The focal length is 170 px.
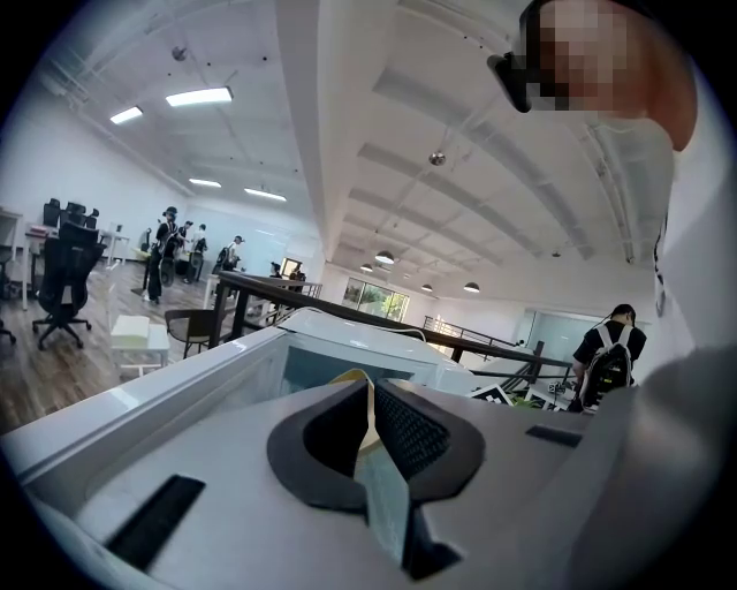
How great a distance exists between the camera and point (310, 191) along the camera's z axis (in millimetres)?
1942

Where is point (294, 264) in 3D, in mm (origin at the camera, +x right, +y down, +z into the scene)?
(-2440, -875, 5066)

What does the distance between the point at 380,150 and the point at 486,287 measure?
5.25 m

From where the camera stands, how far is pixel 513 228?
345.1 centimetres

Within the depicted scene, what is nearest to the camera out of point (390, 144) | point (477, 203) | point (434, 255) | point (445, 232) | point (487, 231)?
point (390, 144)

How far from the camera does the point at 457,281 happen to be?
20.667 feet

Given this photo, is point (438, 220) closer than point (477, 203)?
No

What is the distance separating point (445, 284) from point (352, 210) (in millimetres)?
4413

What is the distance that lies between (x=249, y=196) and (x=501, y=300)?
8659 millimetres

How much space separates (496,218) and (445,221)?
137.5 centimetres

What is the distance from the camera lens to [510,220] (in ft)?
10.48

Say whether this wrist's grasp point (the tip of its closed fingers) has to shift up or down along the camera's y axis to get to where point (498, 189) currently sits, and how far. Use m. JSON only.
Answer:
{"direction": "up", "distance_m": 1.987}

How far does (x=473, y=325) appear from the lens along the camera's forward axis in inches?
218.77

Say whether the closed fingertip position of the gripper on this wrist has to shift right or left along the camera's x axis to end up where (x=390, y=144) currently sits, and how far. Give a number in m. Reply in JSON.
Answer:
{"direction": "right", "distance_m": 0.311}

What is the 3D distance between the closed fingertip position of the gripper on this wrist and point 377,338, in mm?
351

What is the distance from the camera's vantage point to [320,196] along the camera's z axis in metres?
2.02

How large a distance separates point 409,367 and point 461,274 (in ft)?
22.42

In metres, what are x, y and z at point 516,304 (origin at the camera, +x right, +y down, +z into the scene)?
(4.520, 0.387, 4.516)

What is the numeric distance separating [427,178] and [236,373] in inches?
152.55

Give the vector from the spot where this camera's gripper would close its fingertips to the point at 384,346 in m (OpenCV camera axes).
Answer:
(0.018, 0.072, 0.280)

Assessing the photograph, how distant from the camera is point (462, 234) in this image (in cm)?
464.8

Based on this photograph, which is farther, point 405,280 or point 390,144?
point 405,280

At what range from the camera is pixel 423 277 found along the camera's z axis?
669.1 centimetres

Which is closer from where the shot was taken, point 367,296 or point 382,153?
point 382,153

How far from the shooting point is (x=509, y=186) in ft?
7.58

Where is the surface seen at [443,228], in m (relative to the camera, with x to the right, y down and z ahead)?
(2.062, -1.852, 4.636)

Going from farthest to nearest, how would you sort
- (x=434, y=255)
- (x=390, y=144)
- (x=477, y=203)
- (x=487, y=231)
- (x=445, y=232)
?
(x=434, y=255)
(x=445, y=232)
(x=487, y=231)
(x=477, y=203)
(x=390, y=144)
